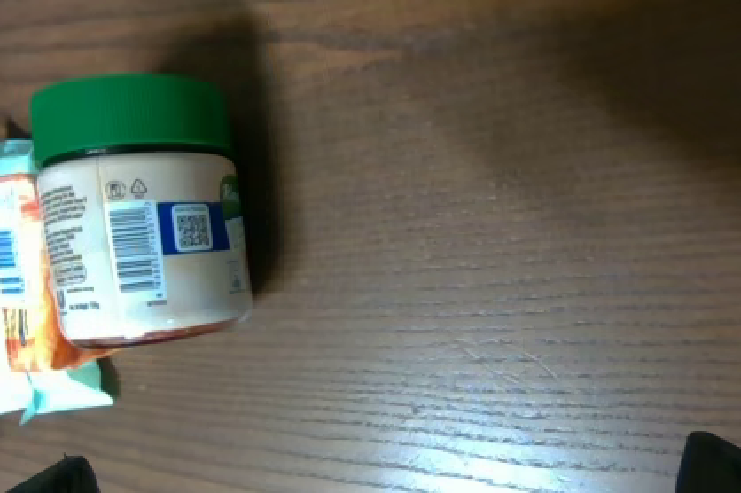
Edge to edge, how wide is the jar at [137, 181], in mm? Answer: Roughly 63 mm.
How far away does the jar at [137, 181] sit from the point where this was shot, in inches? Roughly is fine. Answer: Looks like 7 in.
